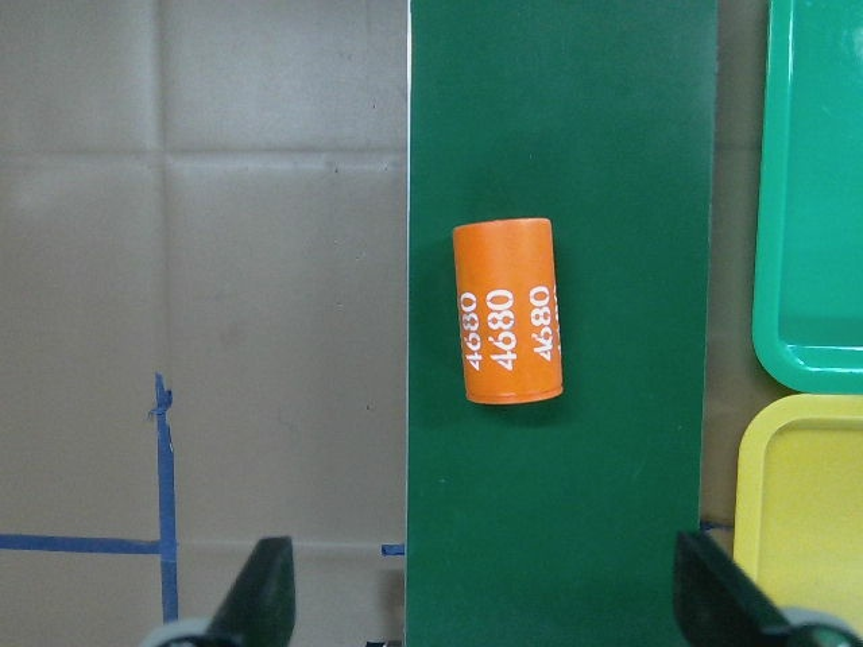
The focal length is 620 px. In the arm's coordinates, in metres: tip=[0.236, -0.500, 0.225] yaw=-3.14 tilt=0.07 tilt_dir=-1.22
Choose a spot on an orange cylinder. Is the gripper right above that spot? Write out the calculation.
Orange cylinder: pixel (504, 256)
Where the gripper would land: (467, 431)
Gap right in the image ≈ 0.017 m
Gap up in the image ≈ 0.085 m
Image right, in the arm's axes = (cos(yaw), sin(yaw)) = (cos(-3.14), sin(-3.14)) = (-1.000, -0.002)
Image up, in the arm's axes = (-sin(yaw), cos(yaw)) = (0.002, -1.000)
Move = gap right × image right + gap up × image up = 0.017 × (-1.000, -0.002) + 0.085 × (0.002, -1.000) = (-0.017, -0.085) m
New position = tip + move = (0.236, -0.500) + (-0.017, -0.085) = (0.219, -0.585) m
Distance to move = √((-0.017)² + (-0.085)²) = 0.087 m
Lined up (within 0.02 m)? 0.087 ≥ 0.02, so no
